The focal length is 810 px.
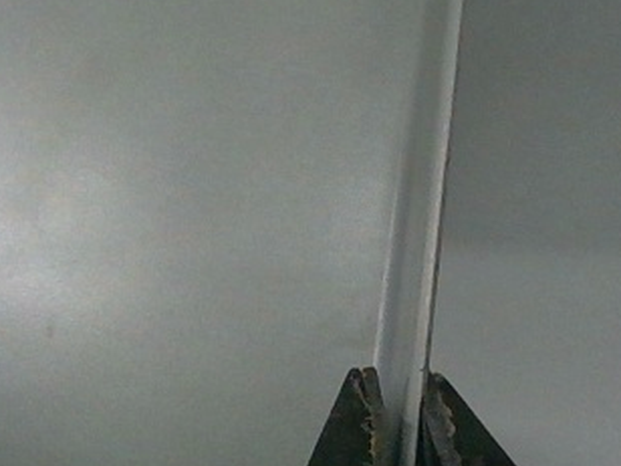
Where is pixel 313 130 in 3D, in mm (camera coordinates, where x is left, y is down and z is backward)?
(0, -16, -121)

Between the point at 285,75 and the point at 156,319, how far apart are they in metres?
0.043

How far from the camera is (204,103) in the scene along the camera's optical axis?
0.424 feet

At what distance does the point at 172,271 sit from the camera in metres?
0.121

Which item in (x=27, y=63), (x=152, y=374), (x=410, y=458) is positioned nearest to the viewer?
(x=410, y=458)

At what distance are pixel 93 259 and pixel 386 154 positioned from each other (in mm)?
48

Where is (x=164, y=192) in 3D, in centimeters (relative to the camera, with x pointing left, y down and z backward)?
(2.3, -0.6, -12.6)

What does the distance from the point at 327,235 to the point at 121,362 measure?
0.117 ft

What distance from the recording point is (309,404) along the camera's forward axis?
0.107 meters

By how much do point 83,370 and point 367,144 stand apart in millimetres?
54

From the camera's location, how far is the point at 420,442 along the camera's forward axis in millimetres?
86

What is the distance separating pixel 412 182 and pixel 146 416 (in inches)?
1.98

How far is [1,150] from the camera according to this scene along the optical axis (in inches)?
5.44

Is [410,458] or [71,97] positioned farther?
[71,97]

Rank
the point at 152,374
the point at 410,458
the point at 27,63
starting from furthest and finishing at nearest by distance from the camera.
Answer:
the point at 27,63
the point at 152,374
the point at 410,458

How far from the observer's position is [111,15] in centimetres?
14.1

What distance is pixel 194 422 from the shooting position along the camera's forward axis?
0.112 m

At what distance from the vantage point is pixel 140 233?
12.5 centimetres

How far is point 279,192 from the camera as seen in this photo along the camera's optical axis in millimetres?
120

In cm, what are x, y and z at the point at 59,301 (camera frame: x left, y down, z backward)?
(3.9, 1.1, -12.6)

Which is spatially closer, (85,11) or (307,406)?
(307,406)

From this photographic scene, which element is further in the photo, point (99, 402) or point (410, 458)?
point (99, 402)

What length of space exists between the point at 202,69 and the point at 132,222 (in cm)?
2.8
